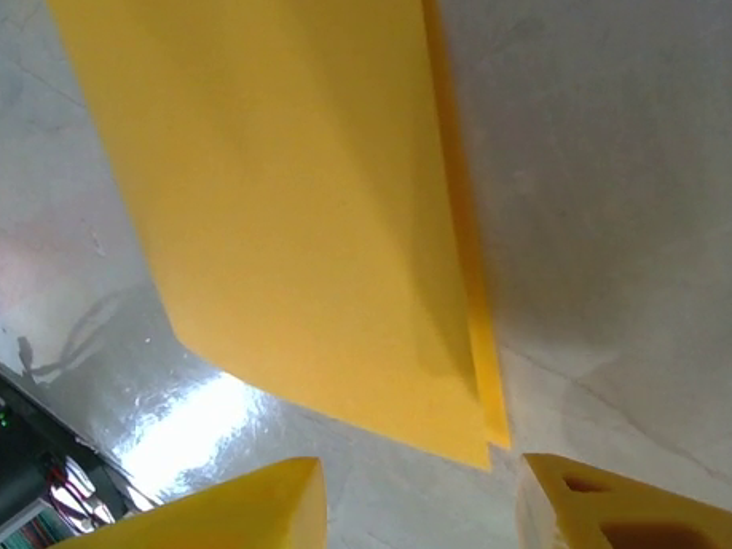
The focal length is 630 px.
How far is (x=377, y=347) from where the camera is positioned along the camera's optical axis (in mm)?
116

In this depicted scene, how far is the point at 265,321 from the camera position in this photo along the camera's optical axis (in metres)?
0.14

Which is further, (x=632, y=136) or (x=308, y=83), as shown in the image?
(x=308, y=83)

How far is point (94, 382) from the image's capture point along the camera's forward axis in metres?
0.28

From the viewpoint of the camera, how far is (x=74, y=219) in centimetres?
19.1

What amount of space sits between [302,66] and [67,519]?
0.49m

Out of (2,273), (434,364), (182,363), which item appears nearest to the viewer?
(434,364)

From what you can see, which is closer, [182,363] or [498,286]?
[498,286]

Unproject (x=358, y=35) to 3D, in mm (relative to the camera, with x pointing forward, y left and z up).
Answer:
(80, 1, 31)

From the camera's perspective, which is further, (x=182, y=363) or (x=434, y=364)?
(x=182, y=363)

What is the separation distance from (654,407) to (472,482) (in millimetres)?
48

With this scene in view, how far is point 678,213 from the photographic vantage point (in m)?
0.06

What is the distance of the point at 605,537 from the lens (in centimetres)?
6.7

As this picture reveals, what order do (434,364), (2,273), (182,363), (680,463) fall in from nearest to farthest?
(680,463) → (434,364) → (182,363) → (2,273)

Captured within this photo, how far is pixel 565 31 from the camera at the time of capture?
0.06m

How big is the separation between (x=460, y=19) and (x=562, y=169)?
2.1 centimetres

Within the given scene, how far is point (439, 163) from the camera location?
8.3cm

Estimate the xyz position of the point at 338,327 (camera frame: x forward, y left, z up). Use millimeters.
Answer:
(122, 5, -10)

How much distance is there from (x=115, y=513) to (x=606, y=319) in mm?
408

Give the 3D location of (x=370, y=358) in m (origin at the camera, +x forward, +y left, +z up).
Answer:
(0.120, -0.001, -0.016)

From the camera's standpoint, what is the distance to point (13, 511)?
1.387ft

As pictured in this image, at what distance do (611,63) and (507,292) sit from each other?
0.118 ft

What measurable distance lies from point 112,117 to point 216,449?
0.394 feet
